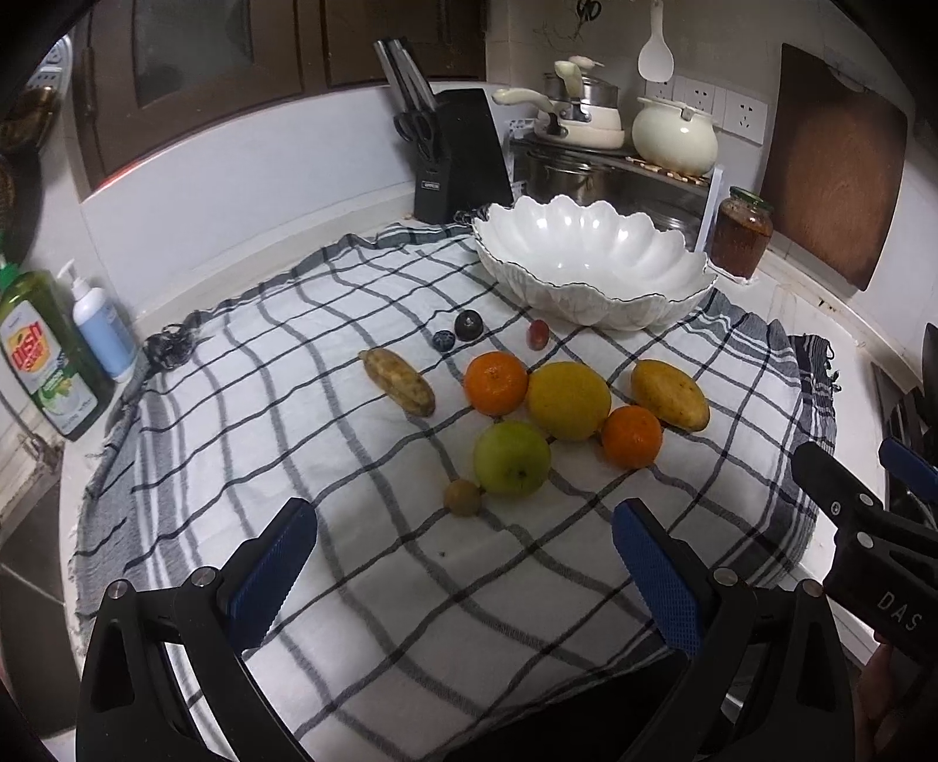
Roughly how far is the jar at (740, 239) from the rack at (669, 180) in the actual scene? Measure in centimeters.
15.0 cm
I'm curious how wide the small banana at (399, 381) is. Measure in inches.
1.2 in
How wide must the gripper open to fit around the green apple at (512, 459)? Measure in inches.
1.9 in
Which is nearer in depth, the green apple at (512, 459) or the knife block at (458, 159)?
The green apple
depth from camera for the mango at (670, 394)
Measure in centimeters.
25.1 cm
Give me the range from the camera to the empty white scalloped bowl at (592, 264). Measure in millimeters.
448 mm
